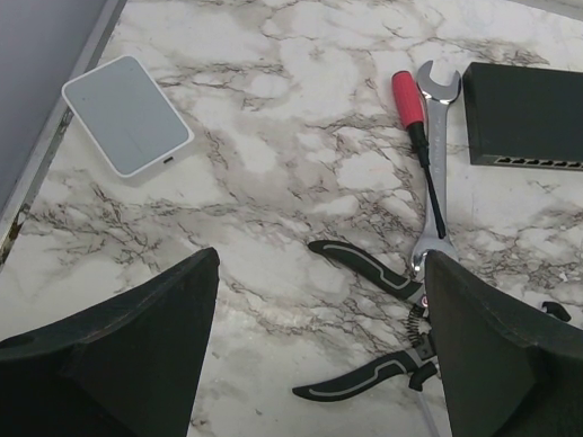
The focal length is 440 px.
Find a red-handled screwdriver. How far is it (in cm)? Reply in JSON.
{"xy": [408, 100], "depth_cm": 41.7}
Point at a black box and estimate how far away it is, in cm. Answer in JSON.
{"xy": [533, 117], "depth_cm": 41.8}
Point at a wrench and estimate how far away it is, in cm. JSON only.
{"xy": [439, 95], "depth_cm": 43.4}
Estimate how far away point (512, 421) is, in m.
0.074
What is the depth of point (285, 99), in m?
0.415
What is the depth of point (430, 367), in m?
0.348
